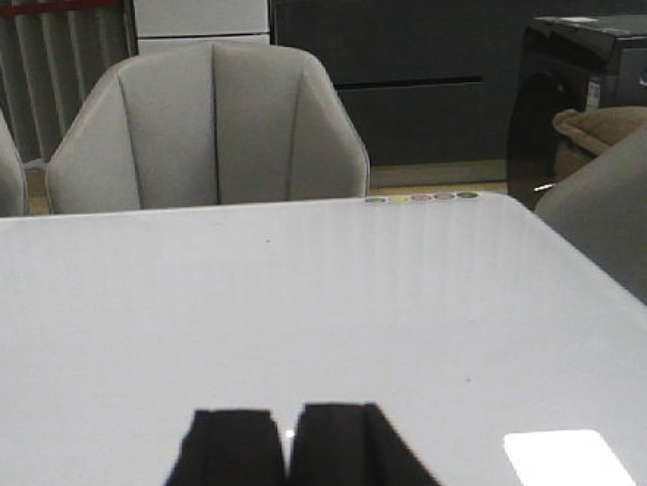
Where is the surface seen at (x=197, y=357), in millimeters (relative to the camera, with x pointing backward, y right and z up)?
(-530, -94, -85)

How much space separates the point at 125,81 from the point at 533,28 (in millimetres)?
1401

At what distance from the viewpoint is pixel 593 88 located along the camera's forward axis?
1.696 metres

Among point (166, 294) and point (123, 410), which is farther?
point (166, 294)

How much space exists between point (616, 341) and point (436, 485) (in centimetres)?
50.0

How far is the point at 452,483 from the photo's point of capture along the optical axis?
40.2 cm

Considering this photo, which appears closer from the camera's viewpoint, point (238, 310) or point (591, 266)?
point (238, 310)

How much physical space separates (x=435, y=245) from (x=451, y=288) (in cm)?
9.9

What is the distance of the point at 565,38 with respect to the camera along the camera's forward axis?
74.66 inches

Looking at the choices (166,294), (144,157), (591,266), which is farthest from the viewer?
(144,157)

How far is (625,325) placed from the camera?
57.1cm

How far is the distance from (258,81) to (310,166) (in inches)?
6.41

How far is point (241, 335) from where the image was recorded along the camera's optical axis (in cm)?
56.1

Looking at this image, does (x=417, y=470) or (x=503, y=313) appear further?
(x=503, y=313)

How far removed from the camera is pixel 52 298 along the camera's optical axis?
2.065 feet

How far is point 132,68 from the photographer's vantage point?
1114 mm

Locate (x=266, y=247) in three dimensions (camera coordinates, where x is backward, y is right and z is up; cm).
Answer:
(-73.7, -5.9, -0.4)

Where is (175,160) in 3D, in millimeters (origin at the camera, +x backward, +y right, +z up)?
(-1128, -233, 130)

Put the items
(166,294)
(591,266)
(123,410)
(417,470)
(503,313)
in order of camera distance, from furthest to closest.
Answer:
(591,266) > (166,294) > (503,313) > (123,410) > (417,470)

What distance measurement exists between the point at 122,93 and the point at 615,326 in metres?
0.809

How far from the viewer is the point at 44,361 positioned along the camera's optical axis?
527mm

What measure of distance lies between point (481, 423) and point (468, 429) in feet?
0.034

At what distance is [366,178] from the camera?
1035 mm
